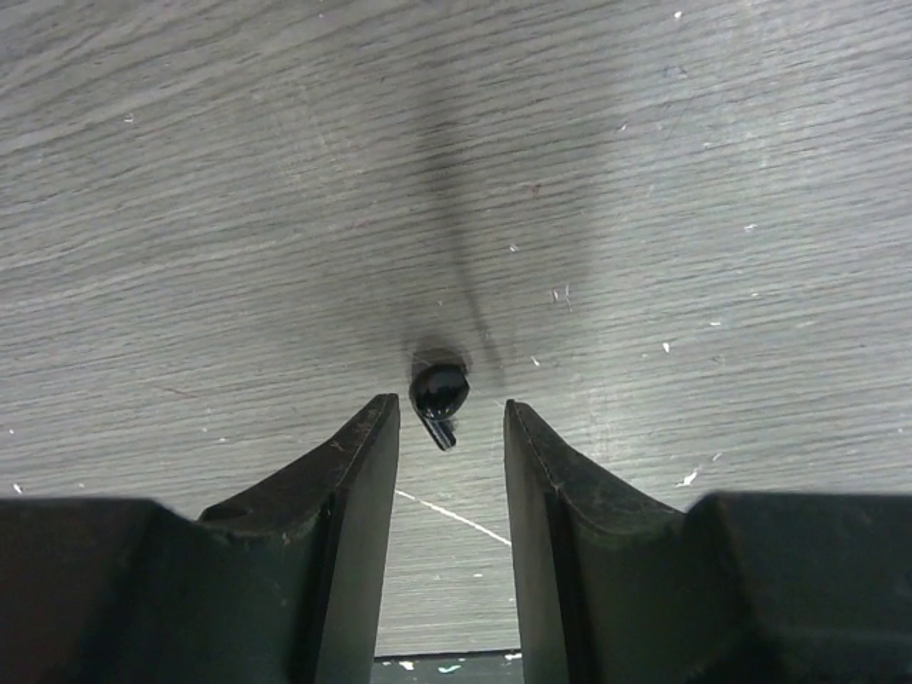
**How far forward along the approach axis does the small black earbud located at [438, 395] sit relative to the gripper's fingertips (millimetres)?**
Approximately 6 mm

